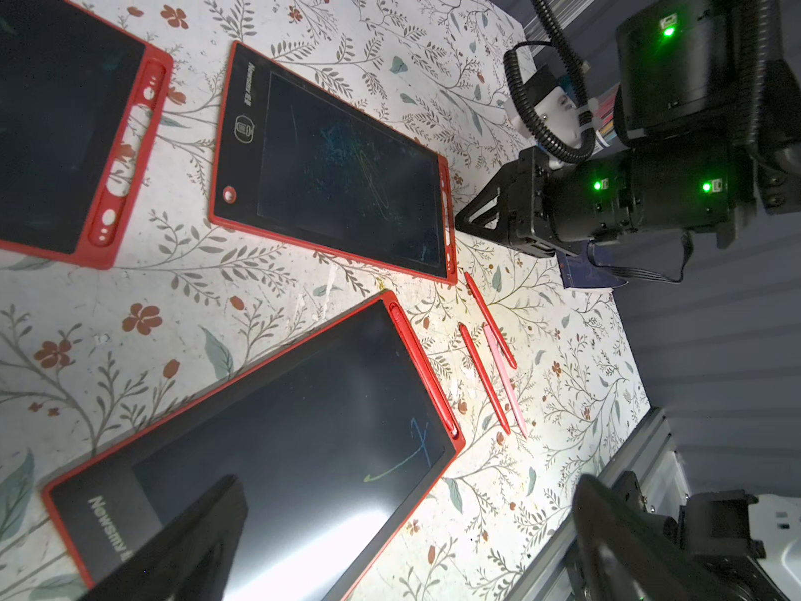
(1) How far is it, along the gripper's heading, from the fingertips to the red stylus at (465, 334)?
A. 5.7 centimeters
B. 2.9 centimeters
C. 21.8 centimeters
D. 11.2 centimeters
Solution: C
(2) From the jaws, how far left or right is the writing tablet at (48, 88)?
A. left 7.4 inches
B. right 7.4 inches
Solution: A
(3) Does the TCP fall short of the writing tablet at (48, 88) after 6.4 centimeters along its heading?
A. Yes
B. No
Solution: A
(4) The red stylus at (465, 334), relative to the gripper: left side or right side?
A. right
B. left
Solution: A
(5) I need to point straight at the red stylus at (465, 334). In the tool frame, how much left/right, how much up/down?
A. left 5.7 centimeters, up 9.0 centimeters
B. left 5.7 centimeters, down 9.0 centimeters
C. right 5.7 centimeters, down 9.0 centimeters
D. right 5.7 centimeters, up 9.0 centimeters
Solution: C
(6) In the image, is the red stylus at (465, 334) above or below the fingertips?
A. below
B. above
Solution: B
